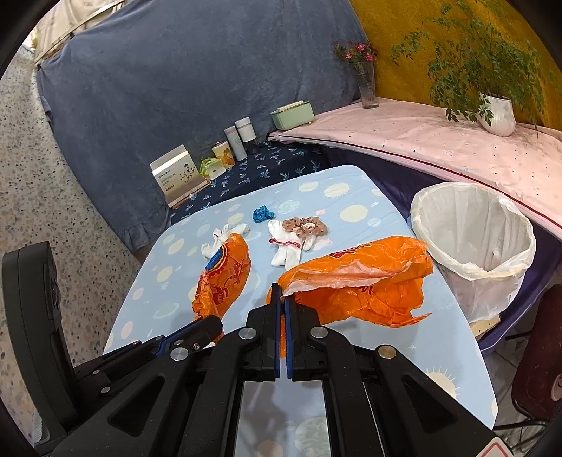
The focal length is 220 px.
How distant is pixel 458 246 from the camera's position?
1.304 ft

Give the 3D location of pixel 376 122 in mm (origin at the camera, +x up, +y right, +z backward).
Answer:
(458, 379, -731)

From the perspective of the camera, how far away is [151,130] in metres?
0.826

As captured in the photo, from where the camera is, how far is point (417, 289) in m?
0.136

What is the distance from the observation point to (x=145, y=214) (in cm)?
94.3

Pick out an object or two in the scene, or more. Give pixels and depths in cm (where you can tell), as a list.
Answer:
- worktop (351, 207): 41.5 cm
- lined bin (471, 243)

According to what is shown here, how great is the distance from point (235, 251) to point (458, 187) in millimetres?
445

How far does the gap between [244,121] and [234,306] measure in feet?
3.255

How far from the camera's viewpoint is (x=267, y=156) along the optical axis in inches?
38.99

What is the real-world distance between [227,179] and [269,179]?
8.14 inches

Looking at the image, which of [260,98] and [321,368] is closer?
[321,368]

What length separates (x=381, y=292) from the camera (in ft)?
0.448

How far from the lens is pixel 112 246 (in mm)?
721

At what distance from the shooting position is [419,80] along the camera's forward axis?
0.736m

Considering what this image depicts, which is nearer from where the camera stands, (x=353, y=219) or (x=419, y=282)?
(x=419, y=282)

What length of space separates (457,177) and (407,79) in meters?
0.897

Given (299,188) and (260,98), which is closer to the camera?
(299,188)

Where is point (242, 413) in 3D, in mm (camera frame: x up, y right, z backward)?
(-208, -47, -191)
